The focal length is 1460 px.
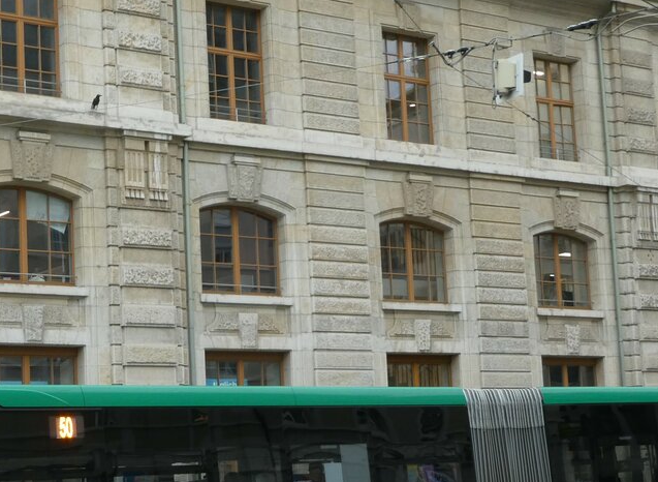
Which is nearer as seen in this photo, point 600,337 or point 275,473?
point 275,473

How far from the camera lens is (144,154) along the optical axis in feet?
76.5

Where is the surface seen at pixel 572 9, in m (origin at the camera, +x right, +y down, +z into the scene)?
(4.92, -4.67, 30.21)

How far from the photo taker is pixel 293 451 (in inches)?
688

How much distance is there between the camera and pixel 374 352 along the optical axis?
25742 mm

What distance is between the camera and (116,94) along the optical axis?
2324 cm

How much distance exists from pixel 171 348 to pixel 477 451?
578 cm

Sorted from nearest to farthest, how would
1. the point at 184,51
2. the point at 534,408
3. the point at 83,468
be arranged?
the point at 83,468
the point at 534,408
the point at 184,51

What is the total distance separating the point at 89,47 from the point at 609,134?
11861 mm

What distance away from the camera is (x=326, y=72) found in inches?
1026

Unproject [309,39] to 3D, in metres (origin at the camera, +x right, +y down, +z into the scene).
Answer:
(-0.35, -3.54, 25.94)

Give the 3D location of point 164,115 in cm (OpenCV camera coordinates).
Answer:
(-266, -203, 2359)

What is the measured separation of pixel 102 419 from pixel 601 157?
55.1 feet

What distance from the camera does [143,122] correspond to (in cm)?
2329

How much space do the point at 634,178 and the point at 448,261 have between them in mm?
5056

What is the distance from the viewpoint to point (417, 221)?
2718 centimetres

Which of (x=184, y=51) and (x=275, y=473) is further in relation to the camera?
(x=184, y=51)

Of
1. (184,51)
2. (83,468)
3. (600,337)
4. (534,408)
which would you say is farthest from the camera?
(600,337)

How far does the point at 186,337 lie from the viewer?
927 inches

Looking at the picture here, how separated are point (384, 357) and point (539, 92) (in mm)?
7093

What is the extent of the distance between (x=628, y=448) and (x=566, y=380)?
778 cm

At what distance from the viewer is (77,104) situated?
22819 mm

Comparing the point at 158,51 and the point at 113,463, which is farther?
the point at 158,51
